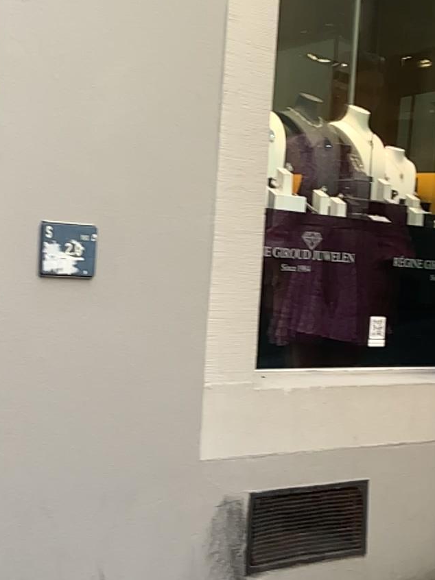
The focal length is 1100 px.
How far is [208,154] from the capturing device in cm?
269

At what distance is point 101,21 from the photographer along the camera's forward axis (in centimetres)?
246

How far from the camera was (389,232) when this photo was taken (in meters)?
3.65

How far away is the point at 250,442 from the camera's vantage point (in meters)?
2.83

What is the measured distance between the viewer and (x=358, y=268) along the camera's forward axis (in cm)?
354

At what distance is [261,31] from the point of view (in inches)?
109

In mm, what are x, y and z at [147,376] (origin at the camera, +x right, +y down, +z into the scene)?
(-165, 204, 2597)

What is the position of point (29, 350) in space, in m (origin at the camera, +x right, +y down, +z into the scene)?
(-0.41, 0.13, 2.38)

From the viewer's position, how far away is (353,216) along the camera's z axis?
3.65 metres

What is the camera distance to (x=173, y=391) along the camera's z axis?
8.70ft

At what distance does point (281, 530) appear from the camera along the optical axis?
2931 mm

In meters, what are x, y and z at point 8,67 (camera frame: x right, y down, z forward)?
(-0.43, -0.46, 2.31)
